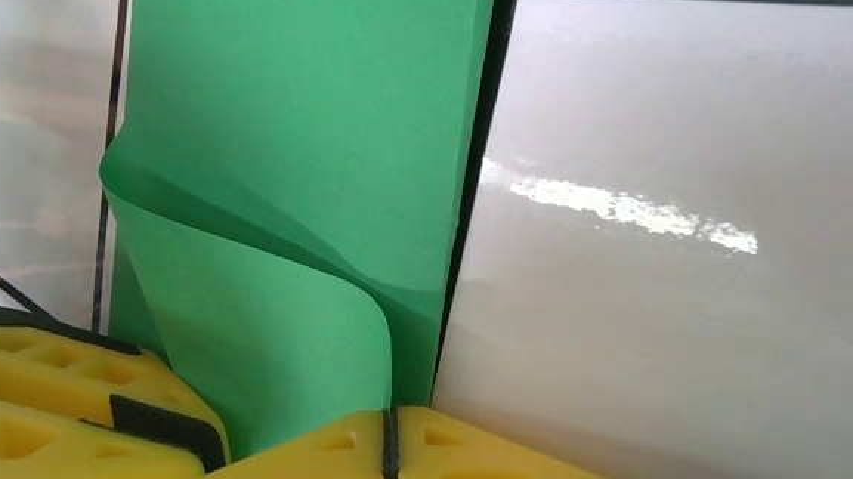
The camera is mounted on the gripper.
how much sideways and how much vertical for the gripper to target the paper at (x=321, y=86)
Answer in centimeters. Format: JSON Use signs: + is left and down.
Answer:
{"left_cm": 1.2, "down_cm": -4.9}
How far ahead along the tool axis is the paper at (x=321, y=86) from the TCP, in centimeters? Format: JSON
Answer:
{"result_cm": 3.2}
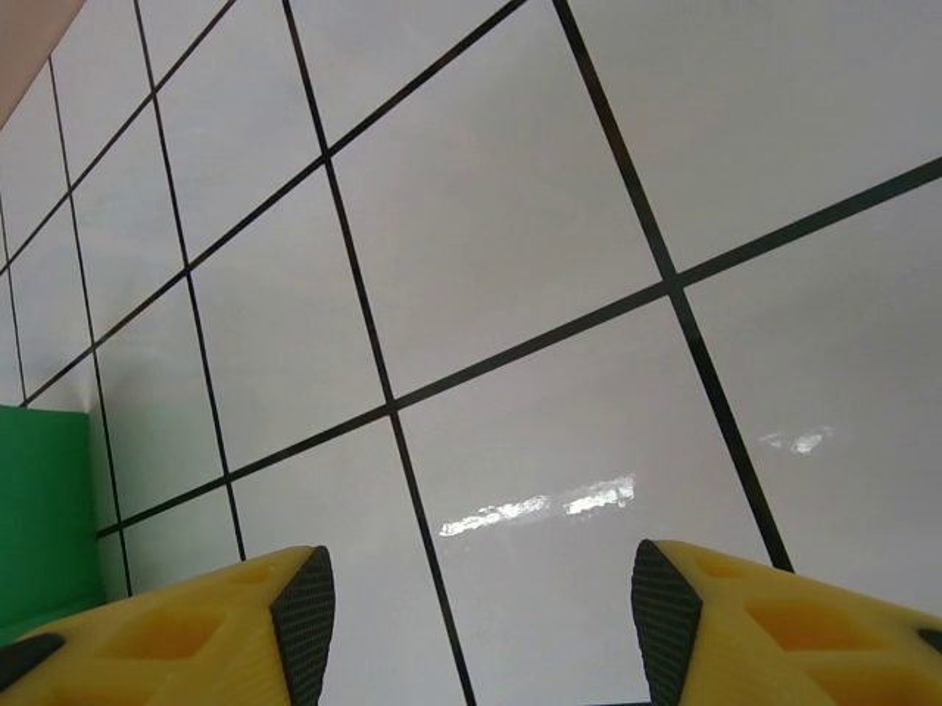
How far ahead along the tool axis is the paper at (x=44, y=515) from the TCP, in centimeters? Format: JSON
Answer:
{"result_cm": 16.2}
